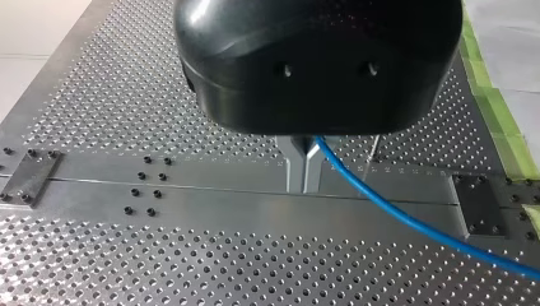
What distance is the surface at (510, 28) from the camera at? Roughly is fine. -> ~33 inches
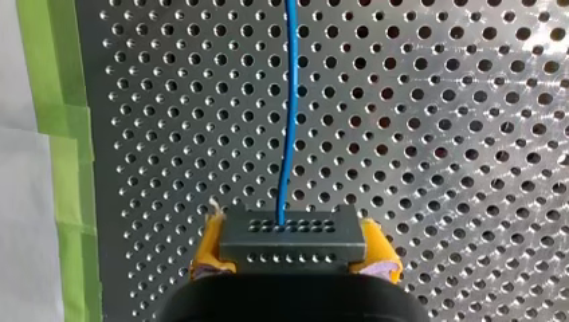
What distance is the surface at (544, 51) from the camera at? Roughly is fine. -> ~10 inches
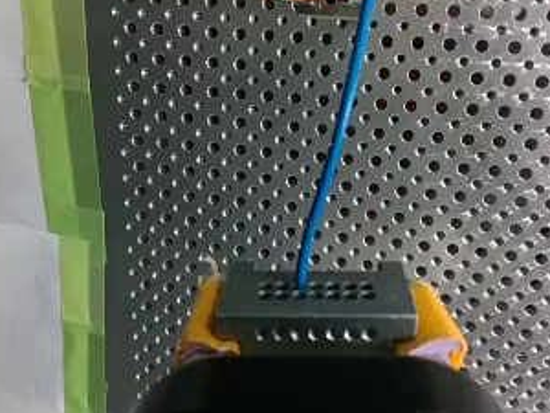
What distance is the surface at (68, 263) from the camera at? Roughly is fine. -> ~19 inches
